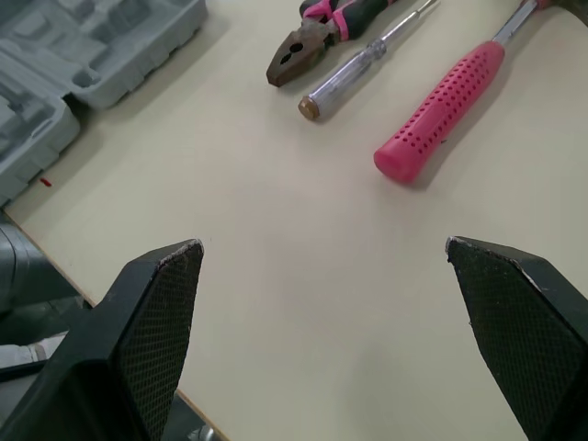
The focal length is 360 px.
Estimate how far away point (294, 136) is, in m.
0.20
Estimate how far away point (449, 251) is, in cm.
10.0
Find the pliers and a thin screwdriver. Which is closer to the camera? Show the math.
Pliers: at (329, 25), depth ≈ 22.9 cm
Thin screwdriver: at (402, 156), depth ≈ 17.1 cm
Comparison: 17.1 < 22.9
Answer: thin screwdriver
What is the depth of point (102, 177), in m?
0.21
